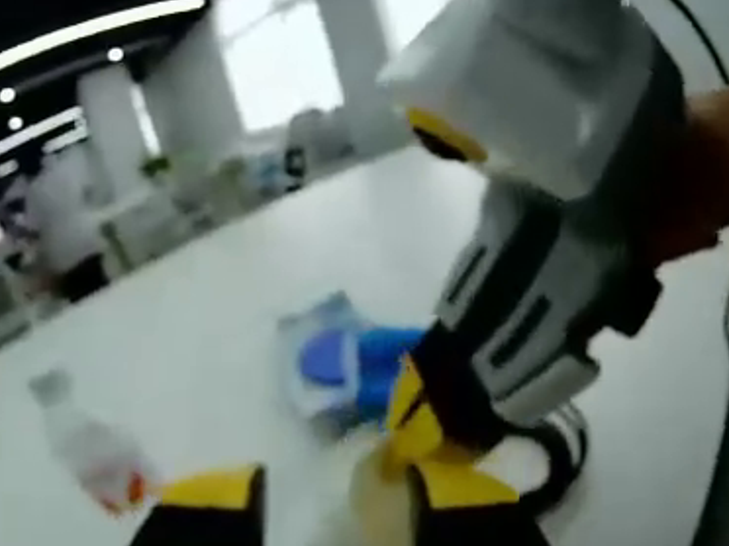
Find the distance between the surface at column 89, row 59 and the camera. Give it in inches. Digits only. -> 153.0
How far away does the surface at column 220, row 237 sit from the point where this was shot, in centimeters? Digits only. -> 107.1
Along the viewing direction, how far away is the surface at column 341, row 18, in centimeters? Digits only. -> 292.2
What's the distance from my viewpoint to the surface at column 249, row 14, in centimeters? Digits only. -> 361.3
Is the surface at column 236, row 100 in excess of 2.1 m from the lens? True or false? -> True.
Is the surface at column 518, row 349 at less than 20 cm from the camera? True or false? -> True.
